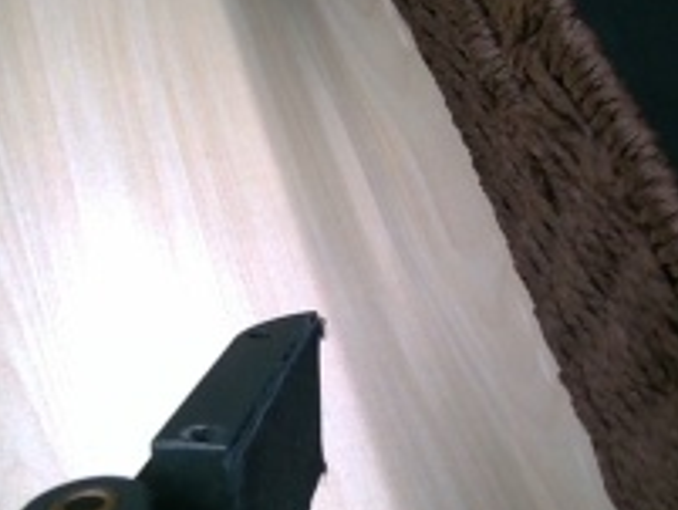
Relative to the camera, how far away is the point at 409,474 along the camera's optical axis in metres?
0.228

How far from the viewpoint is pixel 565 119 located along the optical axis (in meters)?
0.161

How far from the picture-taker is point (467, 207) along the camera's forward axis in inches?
10.55

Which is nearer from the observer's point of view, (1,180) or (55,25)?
(1,180)

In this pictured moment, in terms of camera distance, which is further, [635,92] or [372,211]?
[372,211]

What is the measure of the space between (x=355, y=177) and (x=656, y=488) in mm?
154

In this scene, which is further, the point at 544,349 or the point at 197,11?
the point at 197,11

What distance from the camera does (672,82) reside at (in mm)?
231

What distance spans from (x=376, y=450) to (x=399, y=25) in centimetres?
17.5

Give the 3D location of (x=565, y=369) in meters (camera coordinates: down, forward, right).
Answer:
(0.037, 0.226, 0.072)

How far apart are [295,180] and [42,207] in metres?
0.092

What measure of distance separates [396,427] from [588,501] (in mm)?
66

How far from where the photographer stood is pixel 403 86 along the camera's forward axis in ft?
0.969

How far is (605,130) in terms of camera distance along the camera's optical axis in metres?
0.141

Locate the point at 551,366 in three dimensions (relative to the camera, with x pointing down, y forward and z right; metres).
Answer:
(0.037, 0.238, 0.072)

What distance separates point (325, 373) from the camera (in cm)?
24.6

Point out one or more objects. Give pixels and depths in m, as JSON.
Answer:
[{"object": "wall", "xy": [571, 194], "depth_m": 0.174}]

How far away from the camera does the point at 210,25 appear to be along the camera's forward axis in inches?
12.53
